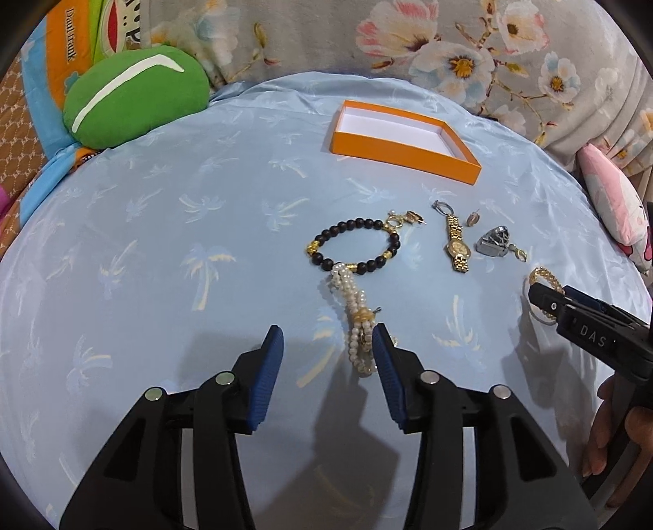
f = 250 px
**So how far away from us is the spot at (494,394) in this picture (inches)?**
Roughly 2.4 in.

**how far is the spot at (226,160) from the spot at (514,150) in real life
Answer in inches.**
Roughly 22.6 in.

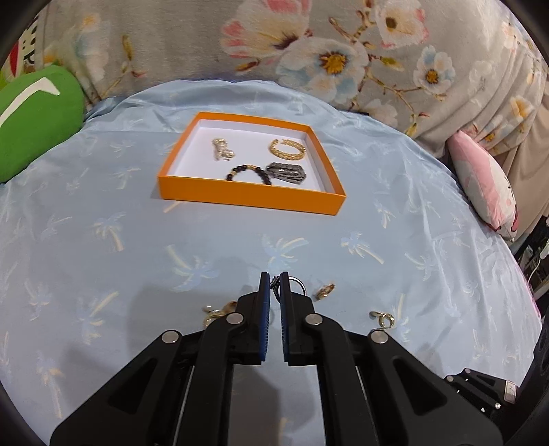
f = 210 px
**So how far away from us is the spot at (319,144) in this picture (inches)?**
Roughly 12.4 in.

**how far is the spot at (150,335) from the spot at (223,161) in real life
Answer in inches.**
Roughly 9.2 in.

